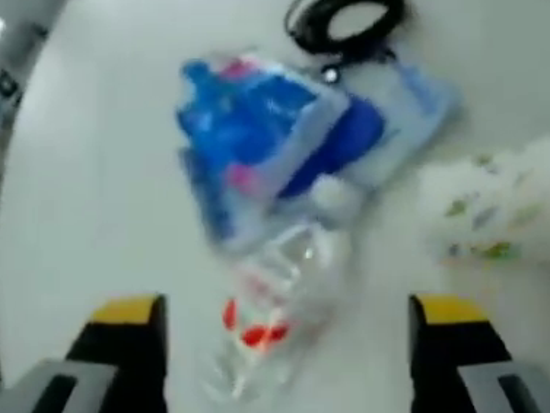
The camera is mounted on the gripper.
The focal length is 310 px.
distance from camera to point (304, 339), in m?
Estimated at 0.207 m.

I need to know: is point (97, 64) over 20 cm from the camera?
Yes.

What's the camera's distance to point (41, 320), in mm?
That's 382 mm.

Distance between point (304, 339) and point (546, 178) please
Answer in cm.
roughly 18.1 cm

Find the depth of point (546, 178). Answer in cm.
It's roughly 10.2 cm from the lens.

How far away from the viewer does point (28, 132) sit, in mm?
Somewhere near 601 mm.

